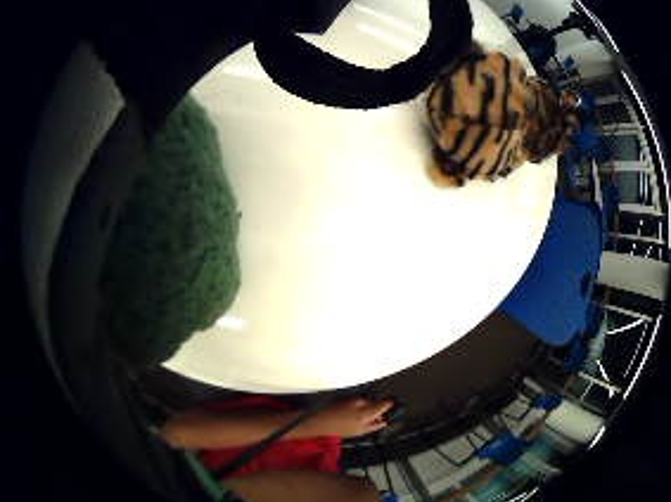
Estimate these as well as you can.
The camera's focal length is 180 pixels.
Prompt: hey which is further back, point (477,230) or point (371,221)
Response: point (477,230)

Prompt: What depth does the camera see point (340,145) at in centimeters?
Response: about 10.3 centimetres

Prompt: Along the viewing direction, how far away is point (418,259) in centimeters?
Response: about 12.5 centimetres

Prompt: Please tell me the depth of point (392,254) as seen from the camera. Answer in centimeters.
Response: about 12.0 centimetres

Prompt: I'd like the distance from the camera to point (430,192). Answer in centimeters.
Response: about 12.2 centimetres

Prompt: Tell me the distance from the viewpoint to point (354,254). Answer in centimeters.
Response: about 11.4 centimetres

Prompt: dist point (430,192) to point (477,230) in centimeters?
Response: about 6.6 centimetres

